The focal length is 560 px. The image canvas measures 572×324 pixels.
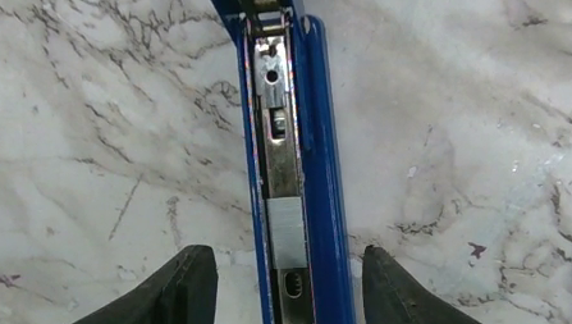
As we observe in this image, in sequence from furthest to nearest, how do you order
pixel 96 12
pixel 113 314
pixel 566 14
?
pixel 96 12
pixel 566 14
pixel 113 314

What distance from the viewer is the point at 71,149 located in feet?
0.757

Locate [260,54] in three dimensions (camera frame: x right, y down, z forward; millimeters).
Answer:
(-8, -35, 182)

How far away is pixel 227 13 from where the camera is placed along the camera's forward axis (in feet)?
0.566

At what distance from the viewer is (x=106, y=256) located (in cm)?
23.3

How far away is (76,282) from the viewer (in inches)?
9.35

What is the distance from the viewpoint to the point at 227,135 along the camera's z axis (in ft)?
0.715

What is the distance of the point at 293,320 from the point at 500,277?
0.080m

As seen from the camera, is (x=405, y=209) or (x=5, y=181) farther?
(x=5, y=181)

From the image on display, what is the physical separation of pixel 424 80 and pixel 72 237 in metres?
0.157

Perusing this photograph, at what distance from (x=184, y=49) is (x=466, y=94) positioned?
0.351ft

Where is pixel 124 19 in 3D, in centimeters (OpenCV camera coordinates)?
(-6.3, -5.5, 22.0)

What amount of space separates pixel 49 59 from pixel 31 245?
0.079m

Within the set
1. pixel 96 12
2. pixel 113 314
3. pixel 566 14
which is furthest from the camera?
pixel 96 12

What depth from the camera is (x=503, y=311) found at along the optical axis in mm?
205

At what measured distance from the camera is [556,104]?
0.637 feet

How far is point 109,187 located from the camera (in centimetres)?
23.0

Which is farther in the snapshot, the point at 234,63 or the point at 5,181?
the point at 5,181

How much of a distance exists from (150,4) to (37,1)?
4.8 cm

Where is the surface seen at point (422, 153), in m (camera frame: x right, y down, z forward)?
(0.051, -0.003, 0.205)

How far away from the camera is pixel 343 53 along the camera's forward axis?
0.678ft

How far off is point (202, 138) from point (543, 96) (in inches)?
5.01

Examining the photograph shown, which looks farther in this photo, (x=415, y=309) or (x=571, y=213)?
(x=571, y=213)
